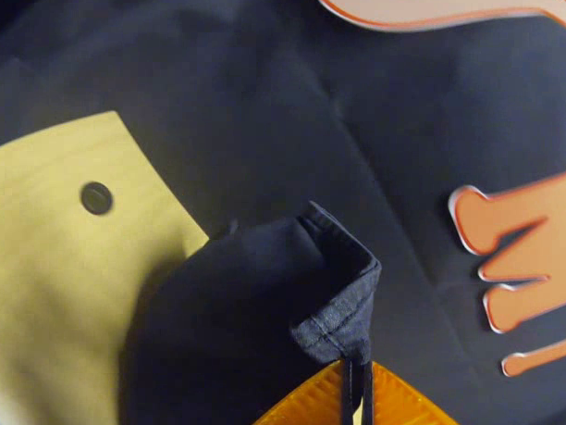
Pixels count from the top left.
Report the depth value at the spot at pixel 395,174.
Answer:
41.1 centimeters
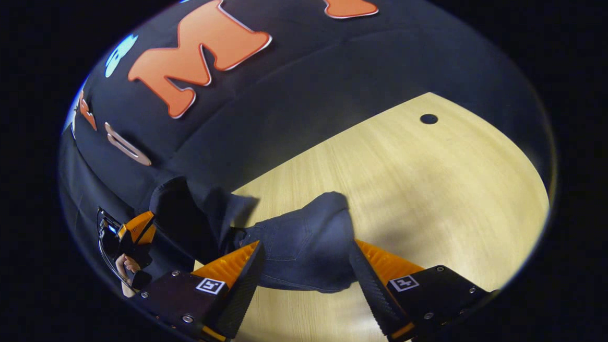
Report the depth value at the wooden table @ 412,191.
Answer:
26.8 centimeters
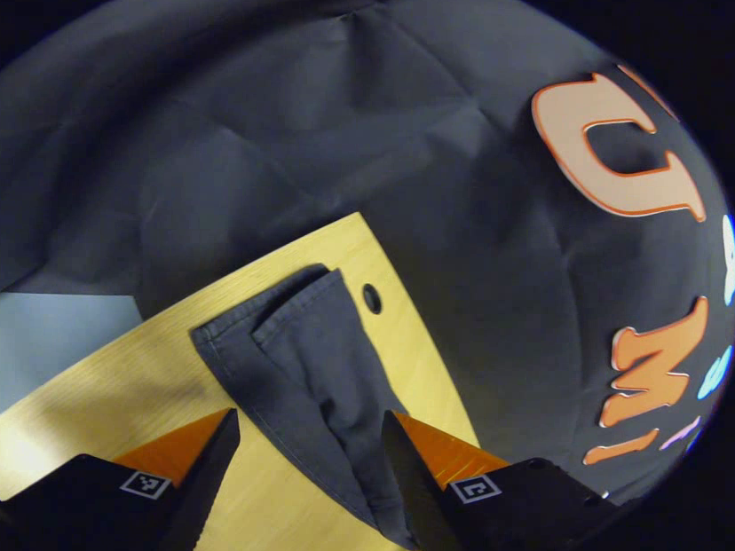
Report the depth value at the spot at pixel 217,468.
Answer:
7.9 centimeters
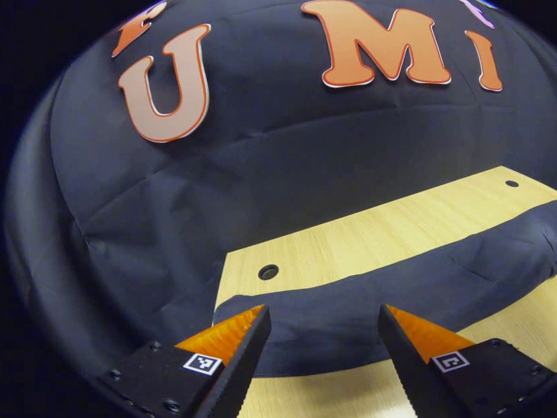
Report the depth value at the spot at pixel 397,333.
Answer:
8.2 centimeters
